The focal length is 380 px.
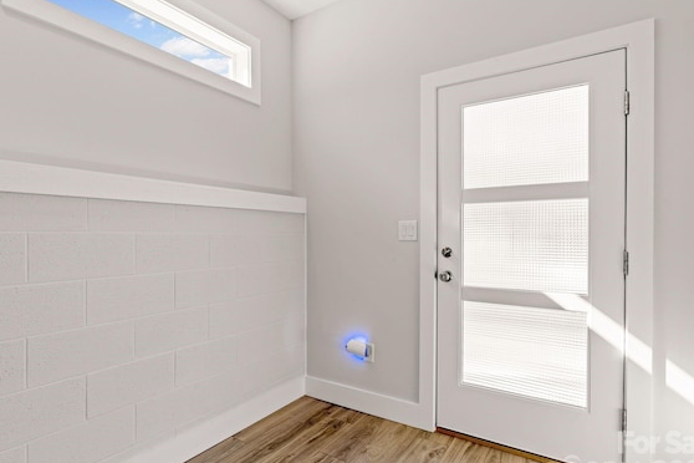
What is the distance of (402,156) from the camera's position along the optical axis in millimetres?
2310

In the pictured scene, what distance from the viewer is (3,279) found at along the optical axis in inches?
53.1

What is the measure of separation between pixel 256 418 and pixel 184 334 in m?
0.77

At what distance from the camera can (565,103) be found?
6.03 feet

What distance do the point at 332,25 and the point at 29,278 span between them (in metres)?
2.23

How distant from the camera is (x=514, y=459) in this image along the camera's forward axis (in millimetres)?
1870

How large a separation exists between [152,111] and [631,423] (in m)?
2.64

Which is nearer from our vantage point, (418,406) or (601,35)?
(601,35)

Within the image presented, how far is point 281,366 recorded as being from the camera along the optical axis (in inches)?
99.3

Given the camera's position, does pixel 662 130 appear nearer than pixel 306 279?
Yes

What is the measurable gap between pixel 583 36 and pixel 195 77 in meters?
1.93

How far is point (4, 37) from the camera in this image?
1.44 m

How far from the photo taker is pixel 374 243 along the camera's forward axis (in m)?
2.41

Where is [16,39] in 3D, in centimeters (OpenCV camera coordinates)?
(-125, -73, 147)

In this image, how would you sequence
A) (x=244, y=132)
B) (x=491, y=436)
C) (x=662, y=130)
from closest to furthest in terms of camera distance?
(x=662, y=130) → (x=491, y=436) → (x=244, y=132)

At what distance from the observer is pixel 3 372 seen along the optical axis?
1339 mm

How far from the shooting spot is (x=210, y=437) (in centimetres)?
203

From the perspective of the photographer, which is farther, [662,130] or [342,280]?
[342,280]

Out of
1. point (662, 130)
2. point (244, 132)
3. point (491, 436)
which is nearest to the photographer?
point (662, 130)

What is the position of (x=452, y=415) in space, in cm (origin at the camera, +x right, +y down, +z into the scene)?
(59, 102, 212)

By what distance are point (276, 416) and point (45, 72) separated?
211 centimetres

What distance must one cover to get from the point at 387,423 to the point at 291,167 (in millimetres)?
1805

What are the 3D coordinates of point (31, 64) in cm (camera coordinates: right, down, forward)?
(-122, -65, 150)
